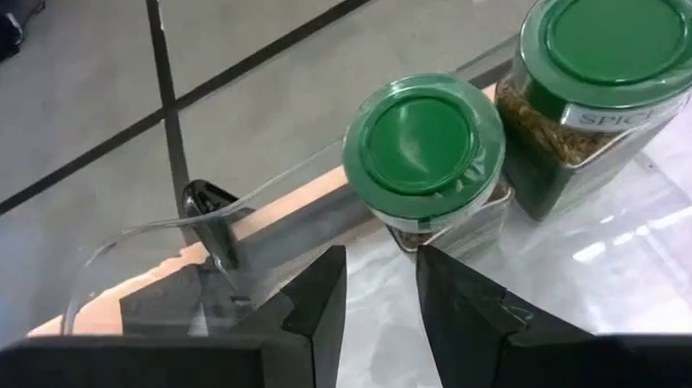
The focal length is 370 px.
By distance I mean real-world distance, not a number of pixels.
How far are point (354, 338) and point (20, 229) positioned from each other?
200.3 centimetres

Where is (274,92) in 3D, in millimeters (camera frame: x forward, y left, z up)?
(1363, 266, 379)

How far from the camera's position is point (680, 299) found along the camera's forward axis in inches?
6.29

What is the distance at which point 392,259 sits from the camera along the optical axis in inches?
8.15

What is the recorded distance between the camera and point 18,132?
183.2 cm

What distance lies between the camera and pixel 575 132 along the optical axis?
3.84 inches

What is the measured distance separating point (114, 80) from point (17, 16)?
927 mm

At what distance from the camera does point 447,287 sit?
0.08 metres

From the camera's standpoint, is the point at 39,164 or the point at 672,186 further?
the point at 39,164

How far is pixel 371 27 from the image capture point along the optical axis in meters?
1.31

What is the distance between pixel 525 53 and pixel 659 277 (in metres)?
0.14

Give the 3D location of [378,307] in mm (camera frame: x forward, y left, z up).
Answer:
(201, -18, -63)

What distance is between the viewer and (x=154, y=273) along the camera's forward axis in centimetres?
24.2

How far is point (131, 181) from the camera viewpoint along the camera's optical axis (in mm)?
1461

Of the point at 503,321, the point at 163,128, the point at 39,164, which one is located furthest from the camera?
the point at 39,164

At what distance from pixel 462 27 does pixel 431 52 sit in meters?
0.12

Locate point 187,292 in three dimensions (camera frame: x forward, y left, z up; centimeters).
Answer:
(22.7, 9.9, -6.1)

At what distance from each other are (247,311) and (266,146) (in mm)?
1129

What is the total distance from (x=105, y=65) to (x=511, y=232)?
6.987ft

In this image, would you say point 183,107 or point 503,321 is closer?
point 503,321

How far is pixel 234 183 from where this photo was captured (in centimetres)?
128.7

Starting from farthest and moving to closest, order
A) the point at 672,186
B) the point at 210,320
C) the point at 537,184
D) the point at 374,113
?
the point at 210,320
the point at 672,186
the point at 537,184
the point at 374,113

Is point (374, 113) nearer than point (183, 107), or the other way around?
point (374, 113)
